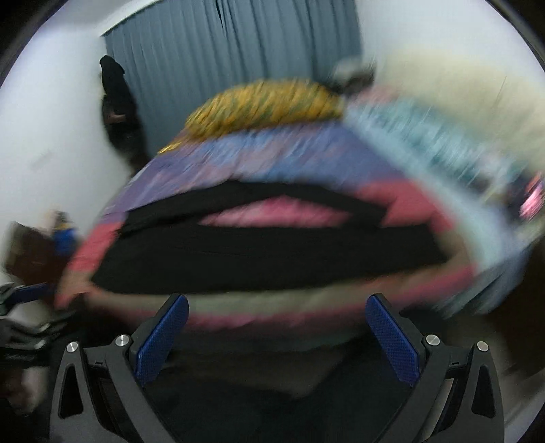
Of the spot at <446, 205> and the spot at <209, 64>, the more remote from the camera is the spot at <209, 64>.
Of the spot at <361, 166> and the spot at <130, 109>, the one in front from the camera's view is the spot at <361, 166>.
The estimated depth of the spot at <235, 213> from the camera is 20.9 in.
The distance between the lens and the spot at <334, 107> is 38.0 in.
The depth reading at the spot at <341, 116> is 39.5 in.
